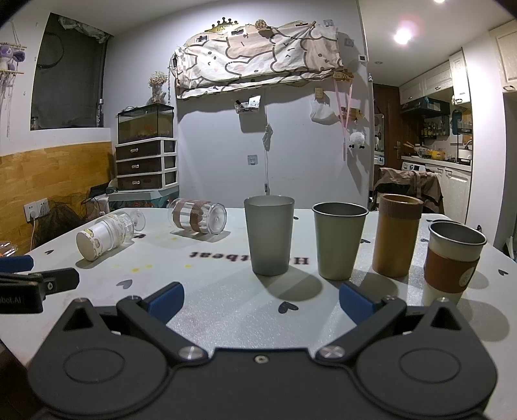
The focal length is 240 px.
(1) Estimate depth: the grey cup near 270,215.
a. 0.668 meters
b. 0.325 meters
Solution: b
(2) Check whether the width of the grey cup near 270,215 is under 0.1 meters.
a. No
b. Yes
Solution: b
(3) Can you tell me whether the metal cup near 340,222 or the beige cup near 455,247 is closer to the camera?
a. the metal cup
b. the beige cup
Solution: b
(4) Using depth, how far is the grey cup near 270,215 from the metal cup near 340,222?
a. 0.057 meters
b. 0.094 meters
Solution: b
